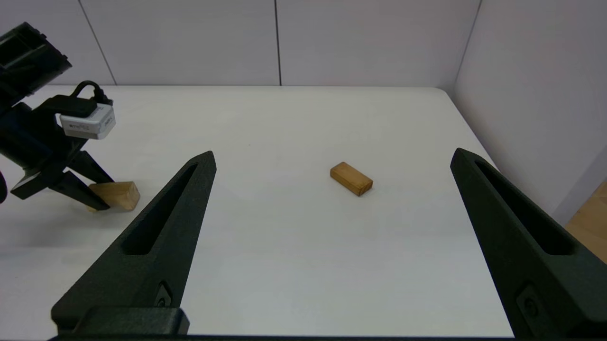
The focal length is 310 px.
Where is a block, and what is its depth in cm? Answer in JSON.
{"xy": [348, 176], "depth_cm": 43.8}
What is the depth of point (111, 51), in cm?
65.9
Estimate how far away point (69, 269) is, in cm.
33.9
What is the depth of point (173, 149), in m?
0.517
